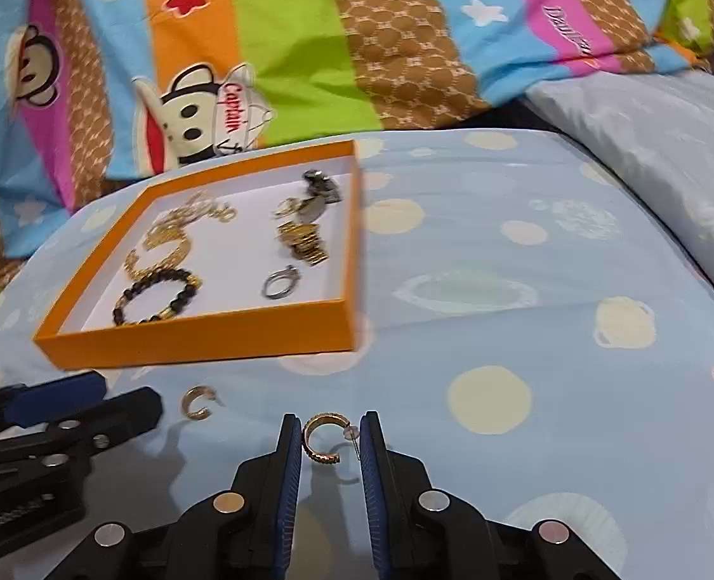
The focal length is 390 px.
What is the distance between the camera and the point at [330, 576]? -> 107 millimeters
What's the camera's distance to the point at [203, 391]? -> 175 millimeters
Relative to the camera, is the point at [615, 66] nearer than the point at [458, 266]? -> no
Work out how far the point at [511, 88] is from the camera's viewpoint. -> 404 millimeters
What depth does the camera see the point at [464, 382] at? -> 160 millimeters
